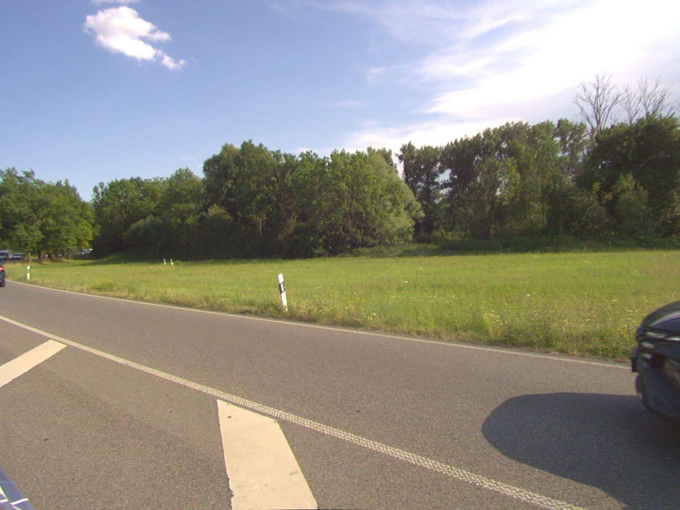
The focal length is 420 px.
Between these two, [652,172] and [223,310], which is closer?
[223,310]

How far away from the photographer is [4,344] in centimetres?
721

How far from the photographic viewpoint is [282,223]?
58270 mm

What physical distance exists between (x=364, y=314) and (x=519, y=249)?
36.4 meters

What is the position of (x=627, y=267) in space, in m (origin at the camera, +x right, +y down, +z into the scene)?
(12.74, 0.51, 19.41)

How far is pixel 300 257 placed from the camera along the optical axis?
55691 mm

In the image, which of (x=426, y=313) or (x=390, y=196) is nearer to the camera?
(x=426, y=313)

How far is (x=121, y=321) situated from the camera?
9.65 metres

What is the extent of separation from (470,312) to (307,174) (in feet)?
147

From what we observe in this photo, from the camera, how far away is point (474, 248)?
4344cm

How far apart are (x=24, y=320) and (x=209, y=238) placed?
58554mm

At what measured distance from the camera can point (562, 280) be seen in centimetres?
1503

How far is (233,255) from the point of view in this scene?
208 feet

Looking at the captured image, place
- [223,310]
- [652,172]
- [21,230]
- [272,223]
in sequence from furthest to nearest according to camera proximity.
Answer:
[21,230]
[272,223]
[652,172]
[223,310]

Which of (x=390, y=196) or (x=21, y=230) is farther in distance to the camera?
(x=21, y=230)

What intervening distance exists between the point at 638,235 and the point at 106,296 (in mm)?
40922

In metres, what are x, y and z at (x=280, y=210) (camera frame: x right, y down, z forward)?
(-8.70, -6.33, 61.77)

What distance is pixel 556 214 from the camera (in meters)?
41.5

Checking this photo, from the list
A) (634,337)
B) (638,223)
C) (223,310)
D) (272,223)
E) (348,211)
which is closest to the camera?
(634,337)

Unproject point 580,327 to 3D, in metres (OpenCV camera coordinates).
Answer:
(3.96, 1.16, 7.17)

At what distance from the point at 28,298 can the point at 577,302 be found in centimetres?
1850

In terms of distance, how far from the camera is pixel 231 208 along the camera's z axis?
237 ft

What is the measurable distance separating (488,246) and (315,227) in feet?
68.7
